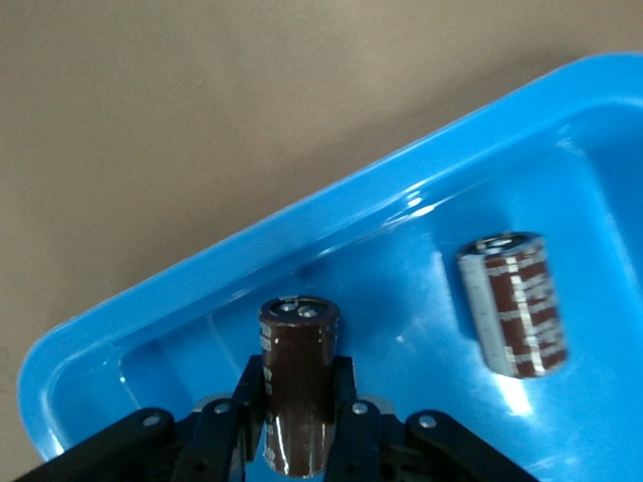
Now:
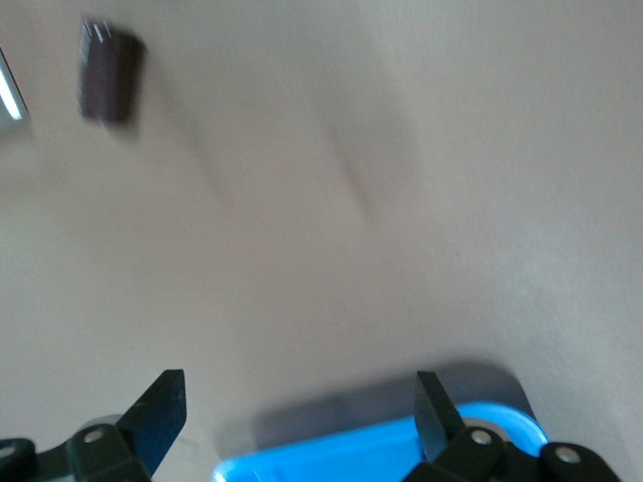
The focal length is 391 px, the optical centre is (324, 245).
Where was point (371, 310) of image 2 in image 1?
out of view
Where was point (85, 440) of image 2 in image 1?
on the gripper
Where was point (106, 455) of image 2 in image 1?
on the gripper
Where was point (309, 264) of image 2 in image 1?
out of view
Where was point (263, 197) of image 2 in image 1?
out of view
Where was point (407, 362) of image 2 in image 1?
[411, 77]
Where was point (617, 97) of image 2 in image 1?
out of view
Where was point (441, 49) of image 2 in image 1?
out of view
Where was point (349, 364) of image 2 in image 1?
[299, 101]
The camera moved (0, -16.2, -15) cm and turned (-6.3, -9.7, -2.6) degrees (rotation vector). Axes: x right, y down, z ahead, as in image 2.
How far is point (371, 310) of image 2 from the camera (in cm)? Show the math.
In image 1: out of view, so can't triangulate
Depth ≈ 27.8 cm
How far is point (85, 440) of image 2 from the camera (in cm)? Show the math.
In image 1: it moves with the camera, so can't triangulate
Depth ≈ 10.2 cm
